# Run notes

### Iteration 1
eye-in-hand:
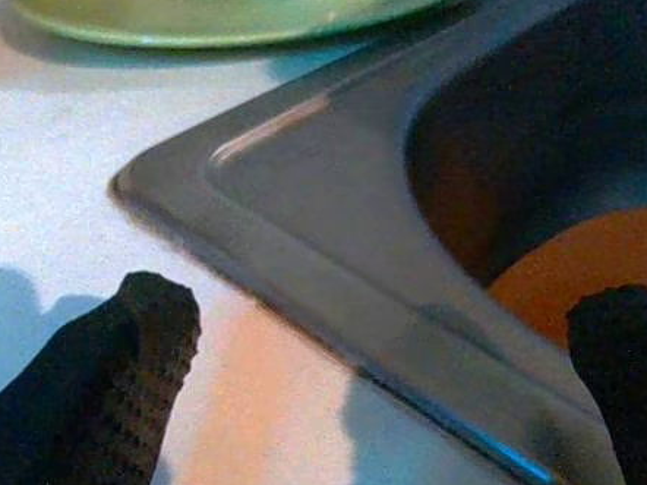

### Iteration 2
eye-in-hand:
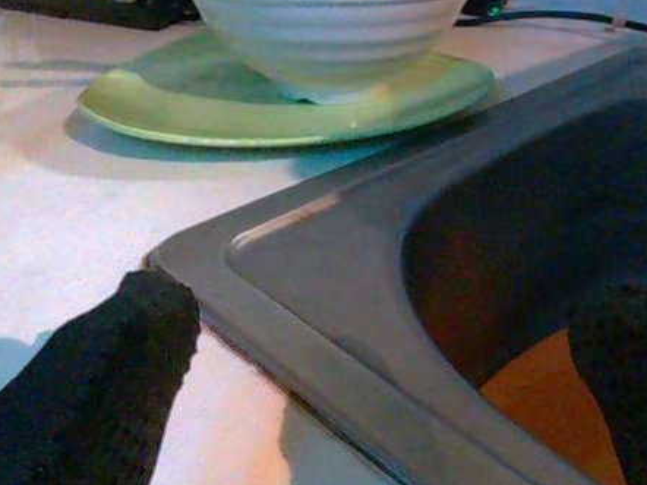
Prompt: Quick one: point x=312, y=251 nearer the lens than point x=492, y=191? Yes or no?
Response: Yes

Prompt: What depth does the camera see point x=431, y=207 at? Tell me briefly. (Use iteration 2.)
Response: Looks like 25.1 cm.

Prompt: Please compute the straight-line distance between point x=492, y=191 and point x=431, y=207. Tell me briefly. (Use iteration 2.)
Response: approx 5.7 cm

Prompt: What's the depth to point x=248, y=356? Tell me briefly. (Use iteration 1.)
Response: Somewhere near 13.0 cm.

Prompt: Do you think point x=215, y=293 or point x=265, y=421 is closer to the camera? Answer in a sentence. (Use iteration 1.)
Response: It looks like point x=265, y=421 is nearer.

